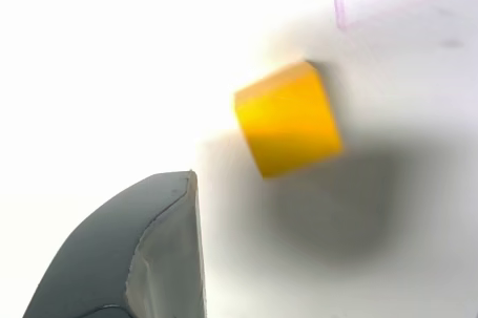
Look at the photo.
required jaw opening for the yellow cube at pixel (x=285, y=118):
0.039 m
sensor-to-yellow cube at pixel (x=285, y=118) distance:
0.183 m
